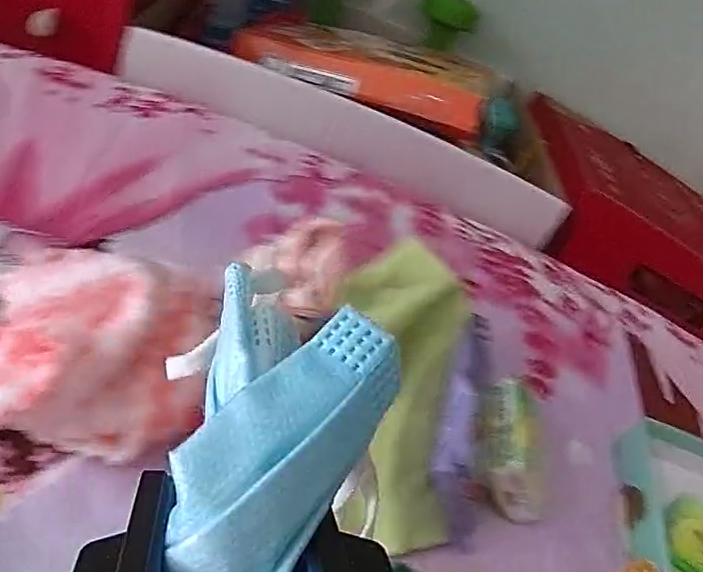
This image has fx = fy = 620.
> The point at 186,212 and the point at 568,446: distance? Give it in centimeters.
28.1
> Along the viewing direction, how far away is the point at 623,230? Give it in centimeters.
60.6
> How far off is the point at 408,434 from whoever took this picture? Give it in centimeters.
28.3
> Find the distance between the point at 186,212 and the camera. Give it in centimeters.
36.3
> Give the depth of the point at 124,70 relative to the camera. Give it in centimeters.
47.4
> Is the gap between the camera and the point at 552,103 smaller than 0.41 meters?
no
